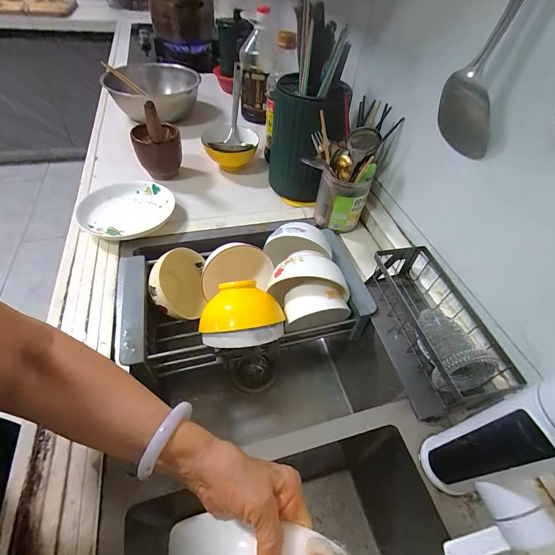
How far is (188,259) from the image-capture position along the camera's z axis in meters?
0.569

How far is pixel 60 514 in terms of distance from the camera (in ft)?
1.026

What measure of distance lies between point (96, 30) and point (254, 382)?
1952mm

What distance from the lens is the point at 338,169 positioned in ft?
1.821

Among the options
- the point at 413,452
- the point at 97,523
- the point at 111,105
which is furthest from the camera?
the point at 111,105

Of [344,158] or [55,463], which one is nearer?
[55,463]

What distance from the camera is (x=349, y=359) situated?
0.658 meters

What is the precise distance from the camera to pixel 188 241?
585 millimetres

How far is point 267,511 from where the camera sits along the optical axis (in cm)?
24.4

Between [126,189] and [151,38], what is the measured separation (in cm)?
101.6

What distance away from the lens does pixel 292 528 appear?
256 mm

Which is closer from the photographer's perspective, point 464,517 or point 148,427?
point 148,427

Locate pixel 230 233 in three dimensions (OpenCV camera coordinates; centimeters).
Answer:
(-9.6, -8.9, 61.0)

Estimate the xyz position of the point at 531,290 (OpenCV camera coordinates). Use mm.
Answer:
(426, 21, 504)

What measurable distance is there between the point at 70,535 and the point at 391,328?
464 mm

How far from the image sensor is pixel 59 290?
49.7cm

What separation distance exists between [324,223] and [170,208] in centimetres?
32.5

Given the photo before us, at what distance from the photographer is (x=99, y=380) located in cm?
27.9

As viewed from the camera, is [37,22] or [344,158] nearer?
[344,158]

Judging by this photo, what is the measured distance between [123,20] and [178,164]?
1.420m

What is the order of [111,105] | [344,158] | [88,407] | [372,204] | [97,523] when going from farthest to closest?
[111,105], [372,204], [344,158], [97,523], [88,407]

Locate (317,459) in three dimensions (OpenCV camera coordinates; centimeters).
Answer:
(6.9, 31.9, 52.7)

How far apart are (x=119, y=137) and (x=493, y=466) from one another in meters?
1.102
